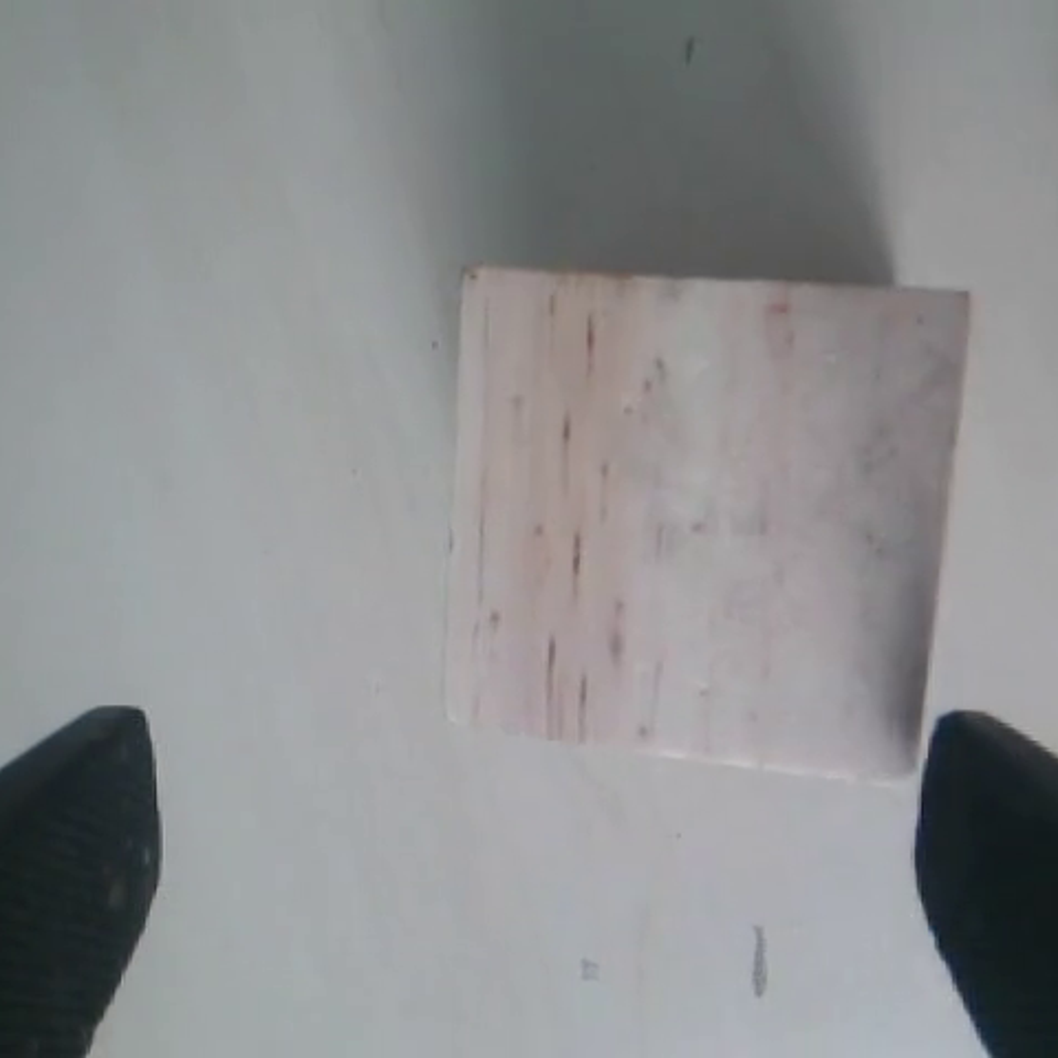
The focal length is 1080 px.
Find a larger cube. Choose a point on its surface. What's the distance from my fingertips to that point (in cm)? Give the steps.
Where the fingertips would meet: at (531, 776), depth: about 12.0 cm
Larger cube: at (706, 519), depth: about 13.2 cm
Ahead = object depth - fingertip depth = 13.2 - 12.0 = 1.2 cm
Right of the fingertips: about 2.1 cm
Down from the fingertips: about -2.8 cm
Total distance = sqrt(ahead^2 + right^2 + down^2) = sqrt(1.2^2 + 2.1^2 + (-2.8)^2) = 3.7 cm
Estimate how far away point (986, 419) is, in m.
0.180
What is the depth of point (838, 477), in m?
0.128
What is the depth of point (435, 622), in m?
0.206
